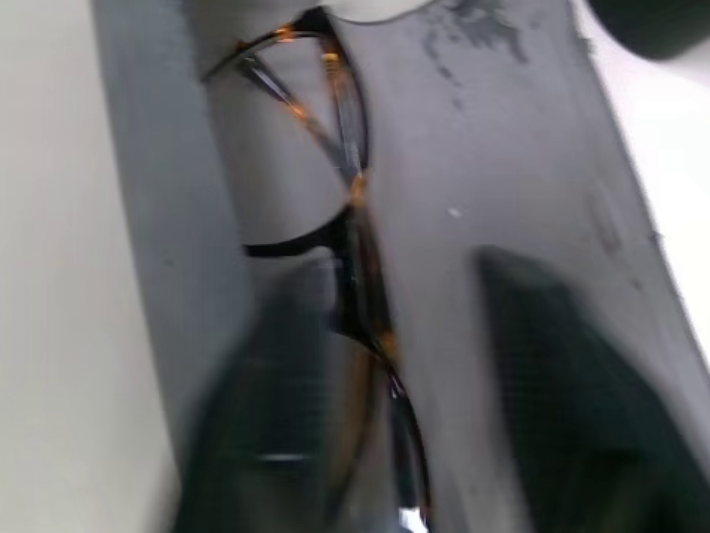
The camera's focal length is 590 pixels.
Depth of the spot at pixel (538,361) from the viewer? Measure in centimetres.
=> 7.2 centimetres
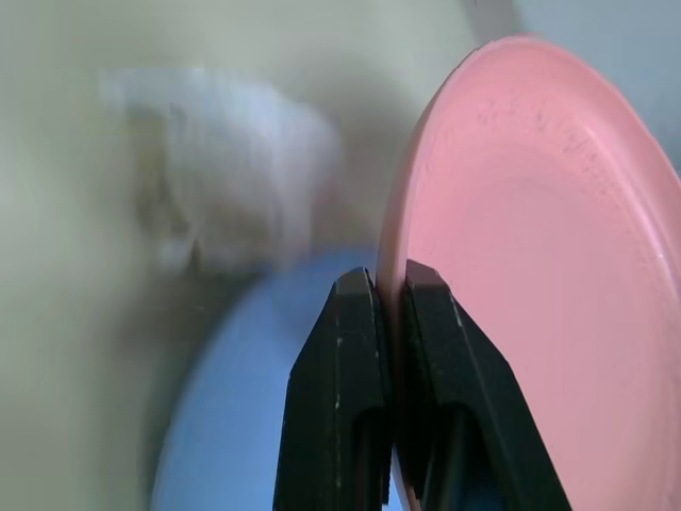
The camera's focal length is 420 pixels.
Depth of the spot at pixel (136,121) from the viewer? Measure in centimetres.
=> 16.2 centimetres
